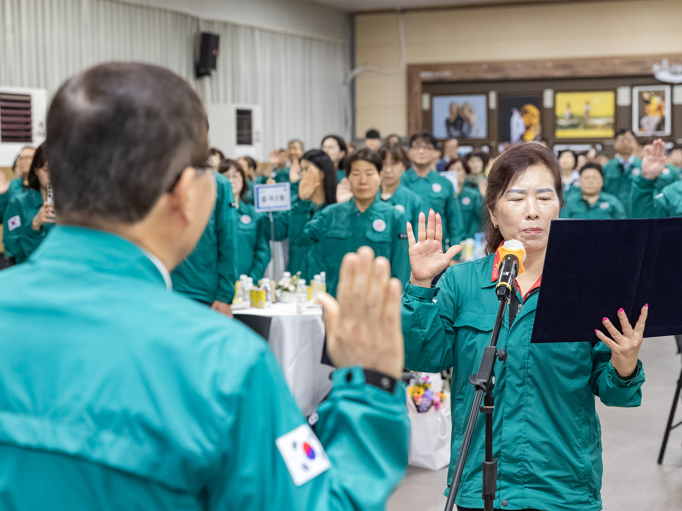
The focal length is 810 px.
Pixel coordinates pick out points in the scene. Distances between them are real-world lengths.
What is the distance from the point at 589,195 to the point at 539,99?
752cm

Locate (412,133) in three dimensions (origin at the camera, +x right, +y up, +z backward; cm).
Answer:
(135, 230, -1534)

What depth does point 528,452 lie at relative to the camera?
1896 mm

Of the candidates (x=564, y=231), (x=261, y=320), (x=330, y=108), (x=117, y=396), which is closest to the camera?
(x=117, y=396)

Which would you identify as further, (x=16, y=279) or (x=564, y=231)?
(x=564, y=231)

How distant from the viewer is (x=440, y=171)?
12.1m

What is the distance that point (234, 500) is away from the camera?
2.76 feet

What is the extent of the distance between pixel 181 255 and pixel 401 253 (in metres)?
4.17

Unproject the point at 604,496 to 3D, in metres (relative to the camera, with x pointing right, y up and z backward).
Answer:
(1.33, -1.22, -4.10)

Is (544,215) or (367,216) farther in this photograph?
(367,216)

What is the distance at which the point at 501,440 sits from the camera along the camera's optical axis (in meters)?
1.92

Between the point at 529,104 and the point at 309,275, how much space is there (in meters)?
10.3

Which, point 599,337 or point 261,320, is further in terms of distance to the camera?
point 261,320

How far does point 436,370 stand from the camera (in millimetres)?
2003

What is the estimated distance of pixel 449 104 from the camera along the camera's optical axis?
1512cm

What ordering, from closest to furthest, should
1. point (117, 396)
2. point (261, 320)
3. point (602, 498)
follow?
1. point (117, 396)
2. point (602, 498)
3. point (261, 320)

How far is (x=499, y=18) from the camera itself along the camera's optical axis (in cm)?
1461

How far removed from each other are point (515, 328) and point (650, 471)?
297cm

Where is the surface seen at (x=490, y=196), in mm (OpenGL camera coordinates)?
(398, 159, -2177)

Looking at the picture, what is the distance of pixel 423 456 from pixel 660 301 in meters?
2.82

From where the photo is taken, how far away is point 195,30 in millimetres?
11986

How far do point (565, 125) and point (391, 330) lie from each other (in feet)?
46.8

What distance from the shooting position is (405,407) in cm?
95
